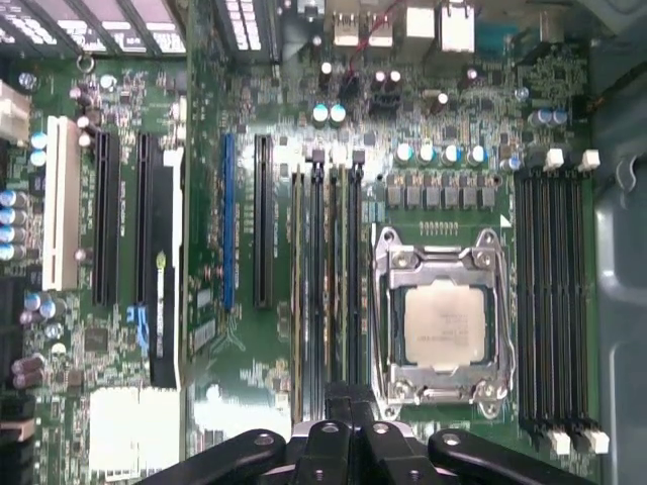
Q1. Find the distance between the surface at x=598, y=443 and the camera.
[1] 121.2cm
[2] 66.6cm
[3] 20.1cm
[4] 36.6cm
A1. [3] 20.1cm

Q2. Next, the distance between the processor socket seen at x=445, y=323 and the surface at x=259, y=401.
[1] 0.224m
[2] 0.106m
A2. [2] 0.106m

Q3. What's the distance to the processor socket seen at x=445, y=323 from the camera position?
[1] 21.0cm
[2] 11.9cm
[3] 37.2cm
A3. [1] 21.0cm

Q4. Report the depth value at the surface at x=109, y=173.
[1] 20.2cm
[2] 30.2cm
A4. [1] 20.2cm

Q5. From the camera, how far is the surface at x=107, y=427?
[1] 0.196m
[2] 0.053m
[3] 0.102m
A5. [1] 0.196m

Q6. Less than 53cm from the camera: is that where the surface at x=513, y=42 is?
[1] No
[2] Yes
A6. [2] Yes

